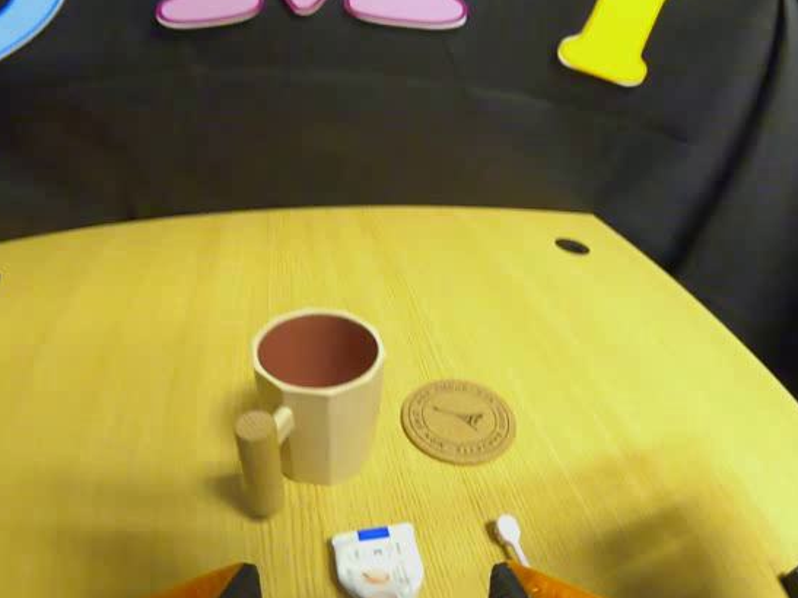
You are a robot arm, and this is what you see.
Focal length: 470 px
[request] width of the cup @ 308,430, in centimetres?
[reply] For the cup @ 308,430, the width is 7.0 centimetres.
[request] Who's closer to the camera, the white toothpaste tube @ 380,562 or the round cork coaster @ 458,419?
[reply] Between the round cork coaster @ 458,419 and the white toothpaste tube @ 380,562, the nearer to the camera turns out to be the white toothpaste tube.
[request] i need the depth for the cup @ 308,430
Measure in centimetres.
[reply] In this image, the depth of the cup @ 308,430 is roughly 26.4 centimetres.
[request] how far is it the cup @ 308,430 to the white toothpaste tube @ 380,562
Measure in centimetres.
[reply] From the cup @ 308,430 to the white toothpaste tube @ 380,562 it is 9.8 centimetres.
